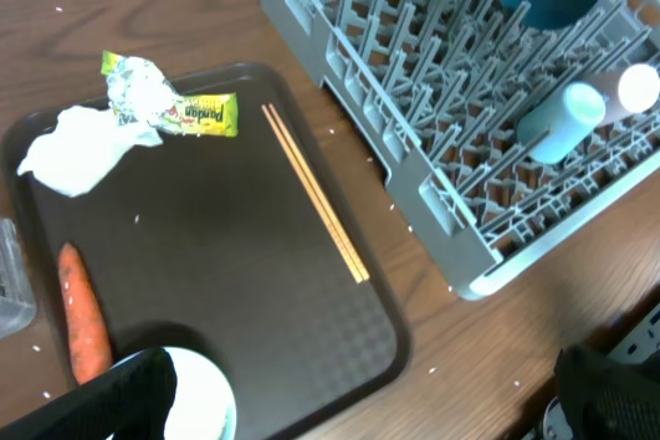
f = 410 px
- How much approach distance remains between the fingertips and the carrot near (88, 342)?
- 19.1 centimetres forward.
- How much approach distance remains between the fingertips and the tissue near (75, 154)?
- 31.7 centimetres forward.
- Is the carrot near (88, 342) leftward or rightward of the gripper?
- My answer: left.
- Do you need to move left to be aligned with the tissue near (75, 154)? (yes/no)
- Yes.
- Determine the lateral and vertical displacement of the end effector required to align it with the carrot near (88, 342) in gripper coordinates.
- The gripper should go 23.8 centimetres left and 16.9 centimetres down.
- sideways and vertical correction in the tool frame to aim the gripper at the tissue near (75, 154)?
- Aligning the claw with the tissue near (75, 154) in the gripper's own frame takes 29.2 centimetres left and 4.1 centimetres down.
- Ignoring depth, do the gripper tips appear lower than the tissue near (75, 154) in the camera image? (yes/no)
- Yes.
